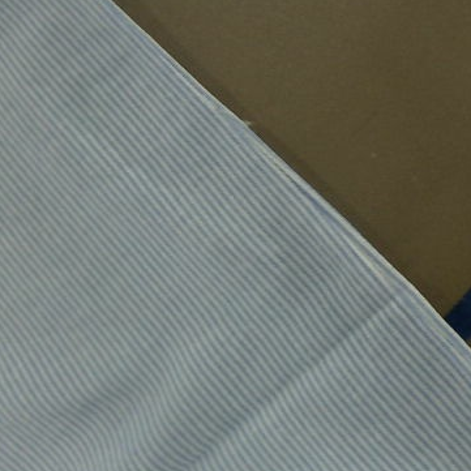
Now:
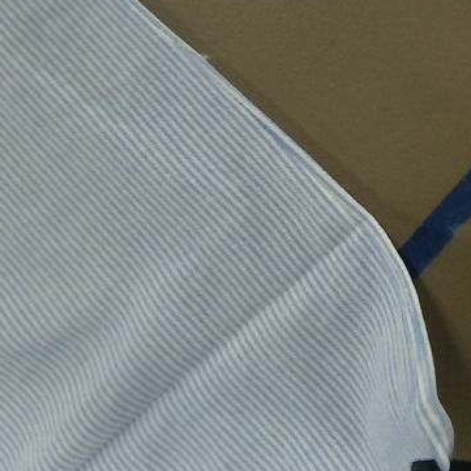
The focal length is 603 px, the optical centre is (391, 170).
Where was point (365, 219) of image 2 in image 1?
[405, 288]
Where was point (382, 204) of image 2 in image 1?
[421, 275]
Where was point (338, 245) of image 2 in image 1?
[376, 314]
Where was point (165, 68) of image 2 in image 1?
[207, 133]
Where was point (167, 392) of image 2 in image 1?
[199, 460]
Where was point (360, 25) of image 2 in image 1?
[402, 95]
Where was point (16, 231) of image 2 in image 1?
[55, 291]
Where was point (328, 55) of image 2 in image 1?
[369, 124]
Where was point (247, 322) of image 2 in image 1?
[282, 390]
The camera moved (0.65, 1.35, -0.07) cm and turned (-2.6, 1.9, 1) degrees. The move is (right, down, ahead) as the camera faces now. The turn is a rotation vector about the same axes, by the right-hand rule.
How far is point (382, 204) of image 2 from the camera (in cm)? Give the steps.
Match in image 1: (421, 275)
Lens distortion: small
Without the rotation = (421, 275) rotated by (2.6, -1.9, -1) degrees = (402, 247)
Parallax in y = 247 − 204 = 43 px
Pixels from centre = 247 − 170 = 77 px
Depth = (focal length × move down − pixels from centre × move ahead) ÷ parallax = (603 × 1.35 − 77 × (-0.07)) ÷ 43 = (814.05 − (-5.39)) ÷ 43 = 819.44 ÷ 43 = 19.1 cm
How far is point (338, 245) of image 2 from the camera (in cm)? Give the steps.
Match in image 1: (376, 314)
Lens distortion: small
Without the rotation = (376, 314) rotated by (2.6, -1.9, -1) degrees = (358, 286)
Parallax in y = 286 − 245 = 41 px
Pixels from centre = 286 − 170 = 116 px
Depth = (focal length × move down − pixels from centre × move ahead) ÷ parallax = (603 × 1.35 − 116 × (-0.07)) ÷ 41 = (814.05 − (-8.12)) ÷ 41 = 822.17 ÷ 41 = 20.1 cm
